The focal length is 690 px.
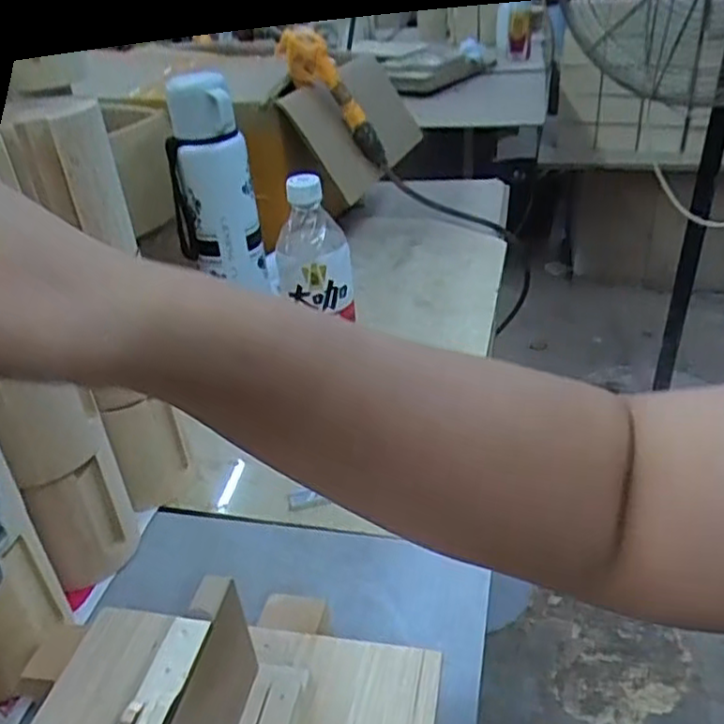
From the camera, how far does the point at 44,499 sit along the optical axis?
0.430 m

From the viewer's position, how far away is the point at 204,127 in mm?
652

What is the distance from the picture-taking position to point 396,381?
0.715 ft

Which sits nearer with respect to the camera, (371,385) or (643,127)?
(371,385)

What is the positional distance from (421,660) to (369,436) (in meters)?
0.222

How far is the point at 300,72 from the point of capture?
2.656 feet

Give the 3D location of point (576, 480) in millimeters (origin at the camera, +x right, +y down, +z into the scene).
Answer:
(75, 41, 240)

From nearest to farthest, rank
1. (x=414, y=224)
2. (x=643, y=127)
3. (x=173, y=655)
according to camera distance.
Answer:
(x=173, y=655) → (x=414, y=224) → (x=643, y=127)

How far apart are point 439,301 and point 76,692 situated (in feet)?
1.718

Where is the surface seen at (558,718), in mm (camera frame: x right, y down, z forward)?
(297, 539, 1039)

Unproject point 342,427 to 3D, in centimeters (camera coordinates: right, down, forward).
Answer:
(-0.6, 2.0, 21.3)

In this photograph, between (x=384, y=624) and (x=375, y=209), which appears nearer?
(x=384, y=624)

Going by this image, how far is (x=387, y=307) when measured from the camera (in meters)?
0.771

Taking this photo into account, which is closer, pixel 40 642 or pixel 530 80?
pixel 40 642

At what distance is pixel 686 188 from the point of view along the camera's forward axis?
2083 millimetres

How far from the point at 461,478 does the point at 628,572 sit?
77 mm

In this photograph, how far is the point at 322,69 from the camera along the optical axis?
0.804 metres

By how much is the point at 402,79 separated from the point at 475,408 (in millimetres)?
1760

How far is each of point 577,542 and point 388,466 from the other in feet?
0.256

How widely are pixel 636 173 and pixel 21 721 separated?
2111 mm

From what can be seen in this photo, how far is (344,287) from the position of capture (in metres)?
0.636

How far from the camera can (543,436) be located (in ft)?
0.779

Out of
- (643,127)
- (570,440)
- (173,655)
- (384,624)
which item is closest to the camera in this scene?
(570,440)
